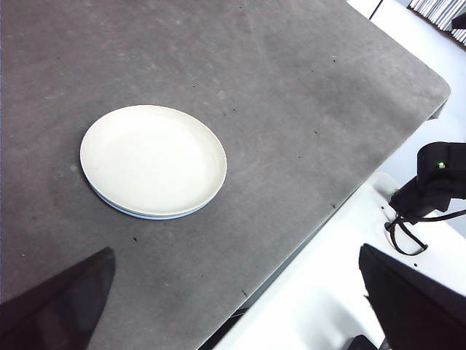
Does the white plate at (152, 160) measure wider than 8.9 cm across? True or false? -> true
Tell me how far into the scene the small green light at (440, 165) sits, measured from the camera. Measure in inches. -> around 19.3 in
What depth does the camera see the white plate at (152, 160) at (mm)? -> around 500 mm
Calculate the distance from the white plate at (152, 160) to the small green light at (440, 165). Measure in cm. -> around 42.8 cm
